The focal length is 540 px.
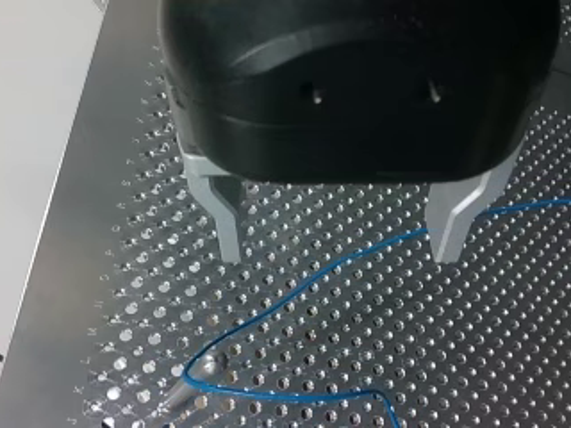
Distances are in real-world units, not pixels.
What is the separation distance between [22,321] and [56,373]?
4.3cm

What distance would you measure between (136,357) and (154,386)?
24mm

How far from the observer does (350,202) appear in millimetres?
497

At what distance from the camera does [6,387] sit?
0.353 m

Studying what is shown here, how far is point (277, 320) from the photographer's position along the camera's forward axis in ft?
1.406

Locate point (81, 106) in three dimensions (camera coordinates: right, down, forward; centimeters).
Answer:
(-16.7, -8.8, 45.1)

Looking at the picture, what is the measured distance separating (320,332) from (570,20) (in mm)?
577

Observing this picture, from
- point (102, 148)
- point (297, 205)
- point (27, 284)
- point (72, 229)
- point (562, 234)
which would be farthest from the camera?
point (562, 234)

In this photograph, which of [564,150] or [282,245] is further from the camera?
[564,150]

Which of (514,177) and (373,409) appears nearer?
(373,409)

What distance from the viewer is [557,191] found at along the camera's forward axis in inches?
23.14

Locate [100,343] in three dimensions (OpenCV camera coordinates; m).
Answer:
(-0.130, 0.091, 0.382)

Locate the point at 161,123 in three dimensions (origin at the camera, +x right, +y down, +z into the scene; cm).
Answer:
(-10.6, -7.7, 46.8)

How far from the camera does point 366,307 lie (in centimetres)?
46.1

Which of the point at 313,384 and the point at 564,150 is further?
the point at 564,150

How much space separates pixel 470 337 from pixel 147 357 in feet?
0.913

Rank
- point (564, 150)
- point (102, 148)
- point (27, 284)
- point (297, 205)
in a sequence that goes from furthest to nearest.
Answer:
point (564, 150) → point (297, 205) → point (102, 148) → point (27, 284)

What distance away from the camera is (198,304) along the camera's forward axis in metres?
0.415

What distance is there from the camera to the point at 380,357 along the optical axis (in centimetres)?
44.3

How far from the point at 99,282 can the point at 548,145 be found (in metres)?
0.501

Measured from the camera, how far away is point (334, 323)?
1.451 feet

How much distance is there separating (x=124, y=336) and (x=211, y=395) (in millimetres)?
76

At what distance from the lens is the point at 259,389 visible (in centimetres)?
40.2
